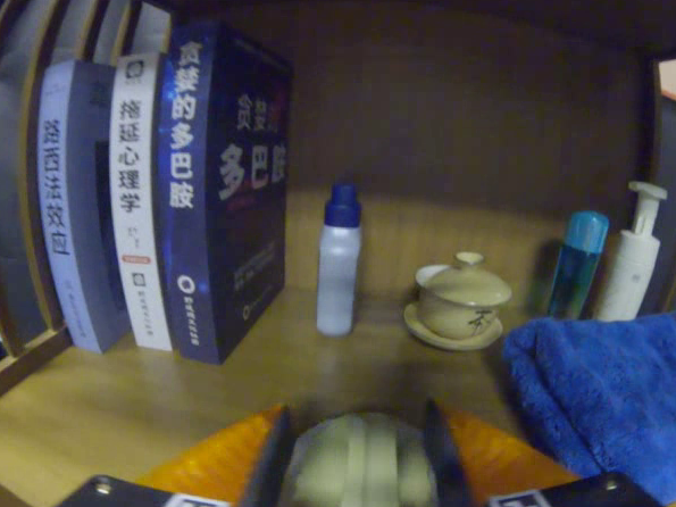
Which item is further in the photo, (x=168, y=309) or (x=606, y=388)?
(x=168, y=309)

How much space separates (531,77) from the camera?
30.0 cm

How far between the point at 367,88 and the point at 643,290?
1.142 feet

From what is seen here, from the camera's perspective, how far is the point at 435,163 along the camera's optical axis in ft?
1.136

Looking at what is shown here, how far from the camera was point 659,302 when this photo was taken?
0.258 meters

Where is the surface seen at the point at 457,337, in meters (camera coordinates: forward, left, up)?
(0.276, -0.094, -0.075)

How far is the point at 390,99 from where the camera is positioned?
33.2 cm

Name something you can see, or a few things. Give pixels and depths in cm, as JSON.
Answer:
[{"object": "blue towel", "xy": [631, 398], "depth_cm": 14.0}, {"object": "bottle", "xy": [340, 258], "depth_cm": 28.2}, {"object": "tabletop", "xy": [126, 404], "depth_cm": 19.5}, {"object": "lidded teacup", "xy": [462, 299], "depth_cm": 26.2}, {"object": "pale ribbed cup", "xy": [362, 506], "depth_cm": 9.1}]

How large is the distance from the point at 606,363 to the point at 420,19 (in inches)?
14.85

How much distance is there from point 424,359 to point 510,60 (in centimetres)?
33.8

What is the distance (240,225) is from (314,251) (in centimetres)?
13.0

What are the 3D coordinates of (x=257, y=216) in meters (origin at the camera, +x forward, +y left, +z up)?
(0.305, 0.067, 0.036)

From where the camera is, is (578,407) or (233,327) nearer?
(578,407)

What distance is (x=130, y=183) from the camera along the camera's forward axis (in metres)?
0.222

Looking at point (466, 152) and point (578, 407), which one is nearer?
point (578, 407)

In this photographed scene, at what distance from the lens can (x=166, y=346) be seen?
261 mm

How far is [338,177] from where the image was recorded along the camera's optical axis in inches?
14.32

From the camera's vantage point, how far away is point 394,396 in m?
0.232
